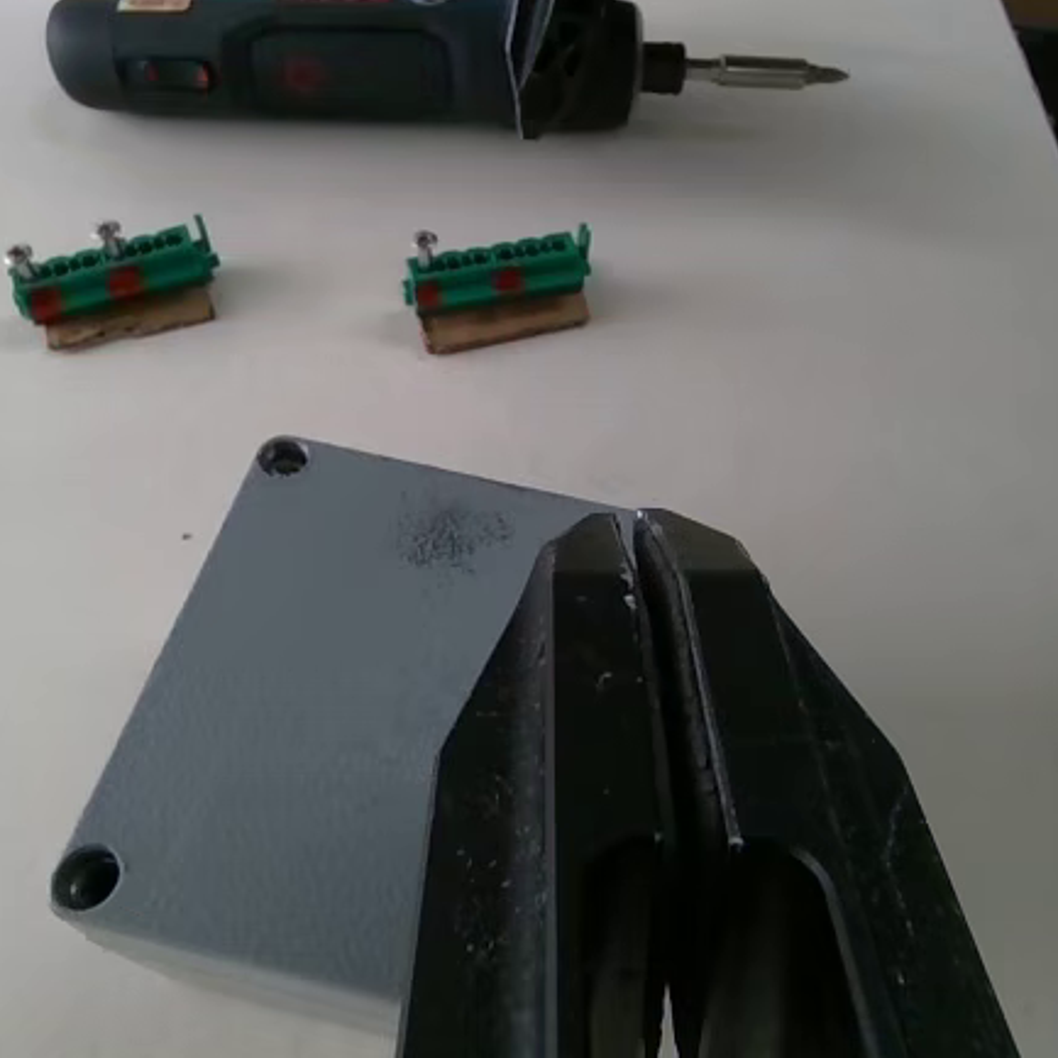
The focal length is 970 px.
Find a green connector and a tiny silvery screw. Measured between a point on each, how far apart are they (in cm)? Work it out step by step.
Green connector: pixel (548, 265), depth ~ 24.4 cm
Tiny silvery screw: pixel (23, 262), depth ~ 23.2 cm
Difference in the image plane ~ 12.7 cm
Depth difference = 24.4 - 23.2 = 1.2 cm
Straight-line distance = sqrt(difference in the image plane**2 + depth difference**2) = sqrt(12.7**2 + 1.2**2) = 12.8 cm
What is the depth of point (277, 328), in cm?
25.1
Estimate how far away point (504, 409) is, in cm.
23.9
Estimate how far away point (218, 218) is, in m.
0.27
